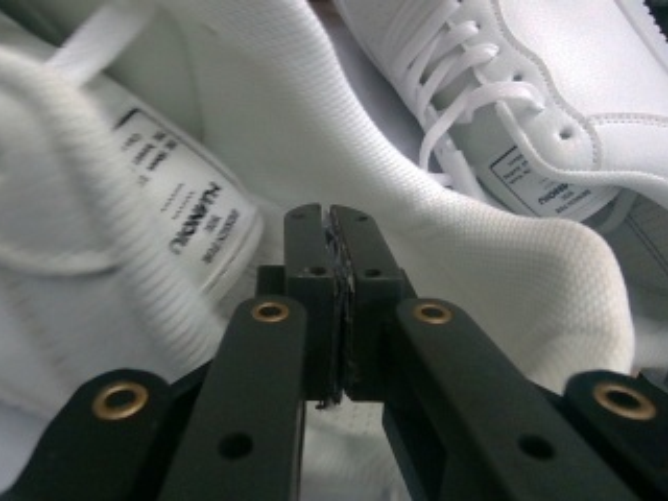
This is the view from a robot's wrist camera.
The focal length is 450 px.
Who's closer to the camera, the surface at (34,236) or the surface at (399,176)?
the surface at (34,236)

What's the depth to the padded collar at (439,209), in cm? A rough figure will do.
around 14cm

